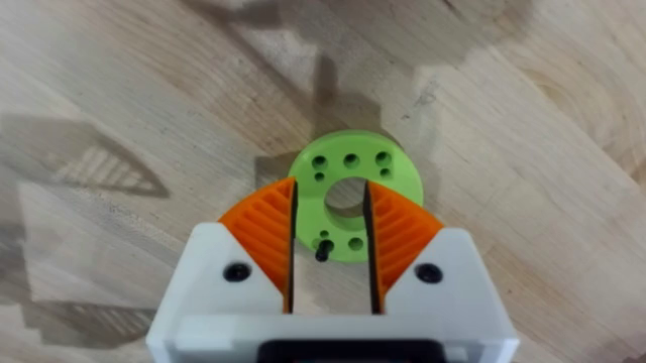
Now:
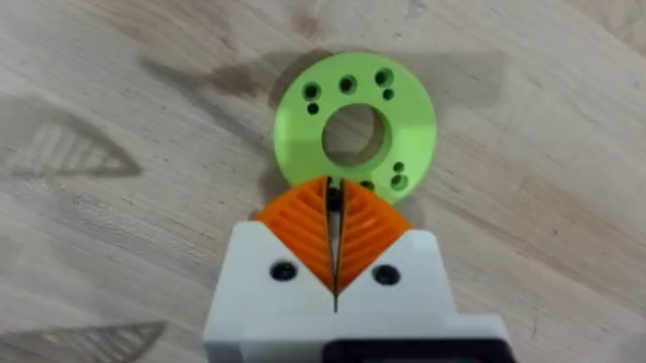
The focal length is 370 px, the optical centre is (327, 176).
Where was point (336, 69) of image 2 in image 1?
[344, 146]
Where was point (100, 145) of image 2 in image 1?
[137, 169]
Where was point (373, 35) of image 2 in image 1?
[384, 114]
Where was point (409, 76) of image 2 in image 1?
[405, 159]
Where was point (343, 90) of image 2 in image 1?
[347, 164]
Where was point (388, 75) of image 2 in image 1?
[387, 156]
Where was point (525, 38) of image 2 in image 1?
[517, 134]
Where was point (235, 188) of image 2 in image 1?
hidden
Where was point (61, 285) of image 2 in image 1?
[92, 271]
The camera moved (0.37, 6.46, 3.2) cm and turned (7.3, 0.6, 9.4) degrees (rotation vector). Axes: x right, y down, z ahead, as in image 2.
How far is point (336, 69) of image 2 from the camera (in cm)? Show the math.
Match in image 1: (344, 146)
Lens distortion: small
With the camera's turn undone = (344, 146) rotated by (-7.3, -0.6, -9.4) degrees = (339, 191)
Shift in y = 191 − 69 = 122 px
Pixels from centre = 191 − 176 = 15 px
Depth = (focal length × move down − pixels from centre × move ahead) / shift = (370 × 6.46 − 15 × 3.2) / 122 = (2390.2 − 48) / 122 = 2342.2 / 122 = 19.2 cm
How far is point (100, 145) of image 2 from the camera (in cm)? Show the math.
Match in image 1: (137, 169)
Lens distortion: small
With the camera's turn undone = (137, 169) rotated by (-7.3, -0.6, -9.4) degrees = (135, 248)
Shift in y = 248 − 145 = 103 px
Pixels from centre = 248 − 176 = 72 px
Depth = (focal length × move down − pixels from centre × move ahead) / shift = (370 × 6.46 − 72 × 3.2) / 103 = (2390.2 − 230.4) / 103 = 2159.8 / 103 = 21.0 cm
